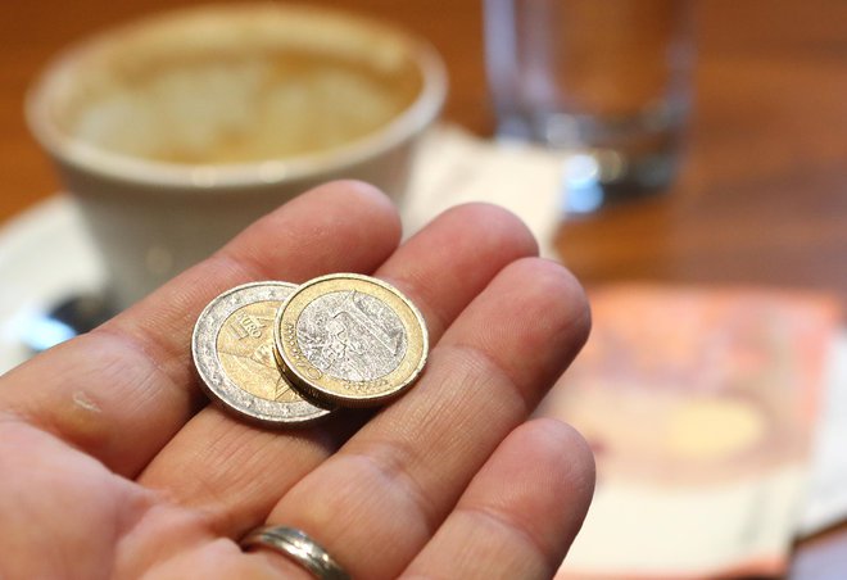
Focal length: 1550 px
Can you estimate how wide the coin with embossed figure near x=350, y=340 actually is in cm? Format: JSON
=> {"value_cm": 2.3}
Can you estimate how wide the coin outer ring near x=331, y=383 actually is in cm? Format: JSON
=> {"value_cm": 2.3}
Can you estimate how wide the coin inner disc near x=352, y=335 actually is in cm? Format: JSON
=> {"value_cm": 1.7}
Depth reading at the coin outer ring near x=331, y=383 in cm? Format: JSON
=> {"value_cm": 22.4}
